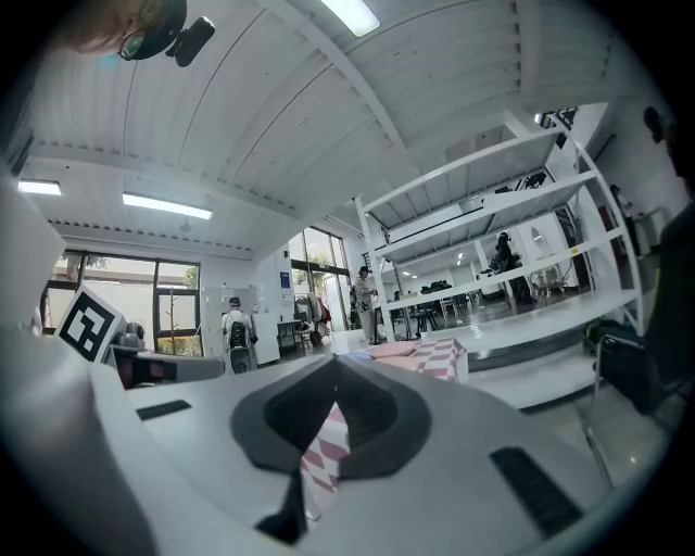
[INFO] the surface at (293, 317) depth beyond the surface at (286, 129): 10 feet
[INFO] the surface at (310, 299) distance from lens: 16 feet
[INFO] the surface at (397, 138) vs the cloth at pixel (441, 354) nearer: the cloth at pixel (441, 354)
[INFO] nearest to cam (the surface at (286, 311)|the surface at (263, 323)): the surface at (263, 323)
